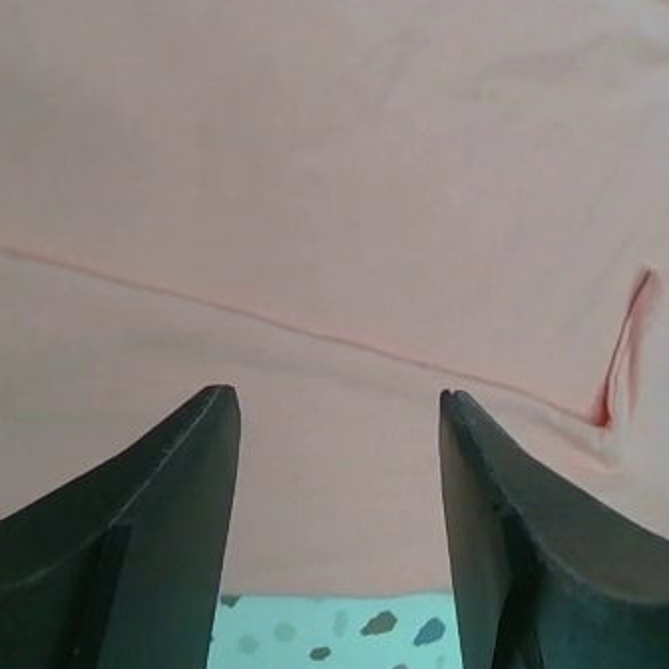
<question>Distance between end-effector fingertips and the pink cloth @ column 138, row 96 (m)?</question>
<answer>0.167</answer>
